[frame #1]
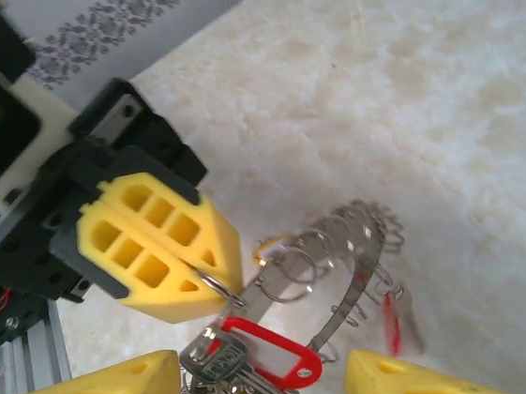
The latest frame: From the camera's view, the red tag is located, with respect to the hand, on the right.
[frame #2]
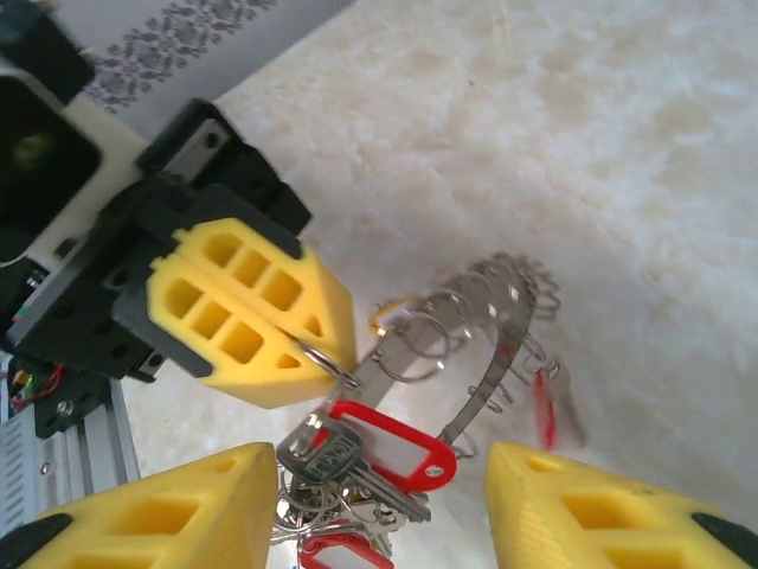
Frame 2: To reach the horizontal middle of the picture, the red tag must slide left.
